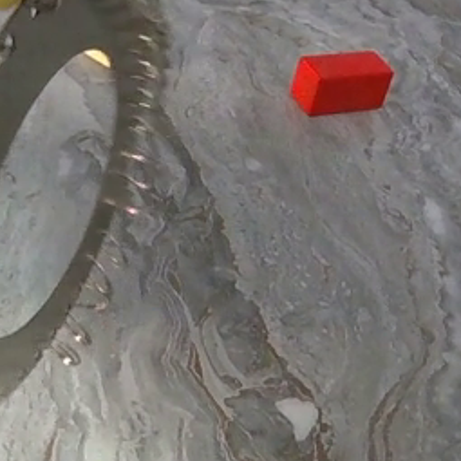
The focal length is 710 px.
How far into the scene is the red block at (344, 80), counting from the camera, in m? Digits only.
0.468
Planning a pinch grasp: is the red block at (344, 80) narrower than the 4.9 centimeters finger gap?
Yes.
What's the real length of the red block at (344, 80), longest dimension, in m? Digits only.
0.067
